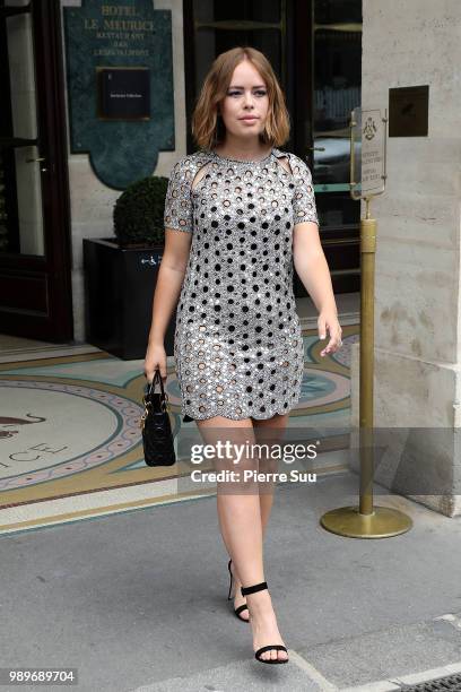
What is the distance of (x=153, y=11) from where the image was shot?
7.16 meters

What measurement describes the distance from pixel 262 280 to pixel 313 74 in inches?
242

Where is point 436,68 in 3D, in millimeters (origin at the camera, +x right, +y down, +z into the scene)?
(759, -1022, 3705)

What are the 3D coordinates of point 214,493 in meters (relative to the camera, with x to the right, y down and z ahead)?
(-0.07, 0.62, 4.23)

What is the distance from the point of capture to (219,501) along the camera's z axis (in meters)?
2.88

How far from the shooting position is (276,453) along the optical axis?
311 centimetres

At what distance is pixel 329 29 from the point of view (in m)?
8.64

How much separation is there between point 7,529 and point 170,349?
3167 millimetres

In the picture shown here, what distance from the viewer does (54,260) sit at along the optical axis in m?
7.21

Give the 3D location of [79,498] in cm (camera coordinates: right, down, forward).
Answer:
(-63, 63, 420)

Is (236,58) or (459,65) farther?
(459,65)

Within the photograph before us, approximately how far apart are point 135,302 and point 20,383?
972mm

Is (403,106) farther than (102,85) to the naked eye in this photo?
No

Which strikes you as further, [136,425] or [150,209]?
[150,209]

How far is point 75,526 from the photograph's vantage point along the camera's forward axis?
389 cm

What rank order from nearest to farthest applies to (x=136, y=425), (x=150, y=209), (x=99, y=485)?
1. (x=99, y=485)
2. (x=136, y=425)
3. (x=150, y=209)

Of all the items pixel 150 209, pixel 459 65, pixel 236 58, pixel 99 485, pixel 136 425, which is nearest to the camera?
pixel 236 58

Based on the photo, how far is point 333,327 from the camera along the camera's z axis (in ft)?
9.35

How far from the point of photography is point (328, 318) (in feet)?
9.37

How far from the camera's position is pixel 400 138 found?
3.92 metres

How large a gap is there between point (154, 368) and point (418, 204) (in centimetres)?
147

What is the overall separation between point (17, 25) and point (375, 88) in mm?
3836

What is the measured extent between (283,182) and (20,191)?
4.85 meters
